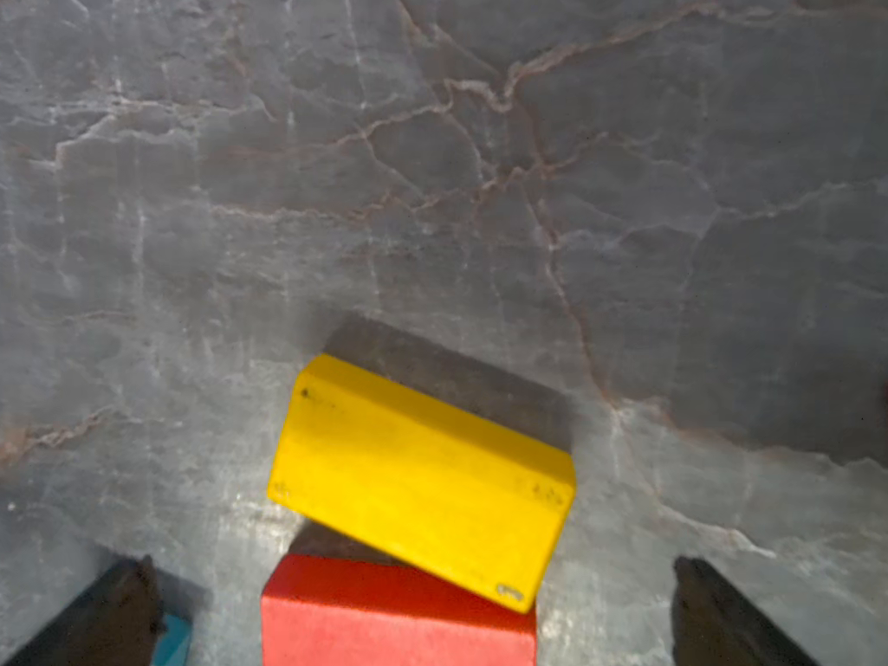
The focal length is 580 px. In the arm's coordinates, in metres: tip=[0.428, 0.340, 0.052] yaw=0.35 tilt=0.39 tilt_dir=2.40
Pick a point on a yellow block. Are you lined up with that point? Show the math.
Yellow block: at (413, 475)
Going straight down, the gripper lands at: (426, 523)
Error right in the image ≈ -0.003 m
Error up in the image ≈ 0.010 m
Image right, in the arm's axes = (cos(yaw), sin(yaw)) = (cos(0.35), sin(0.35)) = (0.939, 0.343)
Image up, in the arm's axes = (-sin(yaw), cos(yaw)) = (-0.343, 0.939)
Move = error right × image right + error up × image up = -0.003 × (0.939, 0.343) + 0.010 × (-0.343, 0.939) = (-0.006, 0.008) m
Goal = tip + move = (0.428, 0.340) + (-0.006, 0.008) = (0.422, 0.348) m
Distance to move = √((-0.006)² + 0.008²) = 0.010 m
Lined up (within 0.02 m)? 0.010 < 0.02, so yes
